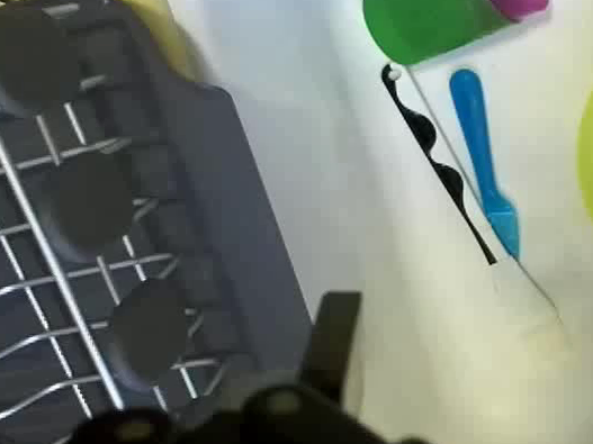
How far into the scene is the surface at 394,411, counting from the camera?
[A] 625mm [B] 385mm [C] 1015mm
[A]
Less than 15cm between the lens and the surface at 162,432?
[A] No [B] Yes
[B]
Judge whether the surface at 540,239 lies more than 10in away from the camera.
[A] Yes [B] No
[A]
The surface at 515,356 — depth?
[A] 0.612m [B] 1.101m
[A]
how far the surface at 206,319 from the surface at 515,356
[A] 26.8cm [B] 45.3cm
[A]
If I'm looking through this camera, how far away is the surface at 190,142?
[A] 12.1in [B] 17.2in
[B]
